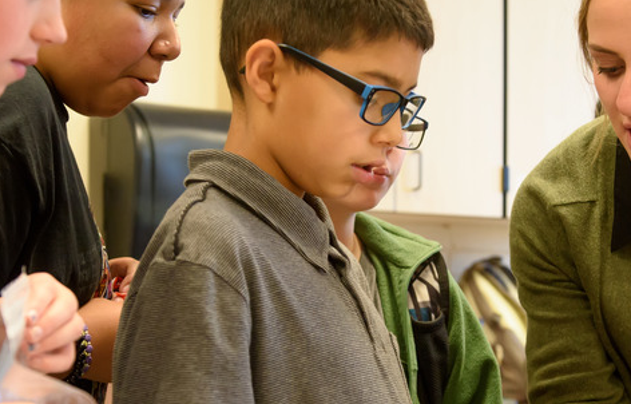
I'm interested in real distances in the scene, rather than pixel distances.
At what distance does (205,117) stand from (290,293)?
161 cm

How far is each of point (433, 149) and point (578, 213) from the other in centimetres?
163

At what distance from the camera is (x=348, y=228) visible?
1332 millimetres

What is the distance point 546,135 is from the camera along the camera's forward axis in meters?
3.23

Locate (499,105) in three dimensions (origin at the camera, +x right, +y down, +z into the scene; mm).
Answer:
(540, -285, 3132)

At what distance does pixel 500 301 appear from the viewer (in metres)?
3.03

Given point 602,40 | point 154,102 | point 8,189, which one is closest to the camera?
point 8,189

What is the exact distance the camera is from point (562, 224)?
4.56 ft

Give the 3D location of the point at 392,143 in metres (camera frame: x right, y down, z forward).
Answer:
(0.08, -0.06, 1.06)

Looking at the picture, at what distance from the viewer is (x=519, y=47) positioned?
316 cm

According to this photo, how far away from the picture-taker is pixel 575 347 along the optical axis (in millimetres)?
1376

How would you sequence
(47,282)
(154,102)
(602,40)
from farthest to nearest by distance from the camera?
(154,102) > (602,40) > (47,282)

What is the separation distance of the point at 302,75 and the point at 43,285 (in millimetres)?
394

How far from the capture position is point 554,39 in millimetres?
3230

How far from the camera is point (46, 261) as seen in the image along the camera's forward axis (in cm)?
111

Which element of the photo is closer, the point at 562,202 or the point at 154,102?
the point at 562,202

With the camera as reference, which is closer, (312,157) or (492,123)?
(312,157)

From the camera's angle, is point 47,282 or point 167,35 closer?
point 47,282

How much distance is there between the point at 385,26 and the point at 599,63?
333mm

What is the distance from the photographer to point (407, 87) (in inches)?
42.8

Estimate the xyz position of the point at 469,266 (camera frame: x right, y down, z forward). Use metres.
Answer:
(0.47, 0.20, 3.24)

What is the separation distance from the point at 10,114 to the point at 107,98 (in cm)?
23

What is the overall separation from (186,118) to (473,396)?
1.28 metres
